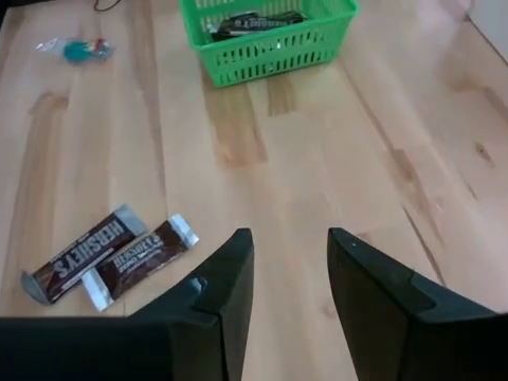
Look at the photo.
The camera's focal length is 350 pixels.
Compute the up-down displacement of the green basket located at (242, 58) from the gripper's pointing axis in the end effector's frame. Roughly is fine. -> Up 6 centimetres
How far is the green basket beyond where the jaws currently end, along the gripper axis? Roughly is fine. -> 23 centimetres
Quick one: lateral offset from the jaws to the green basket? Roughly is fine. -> Left 3 centimetres
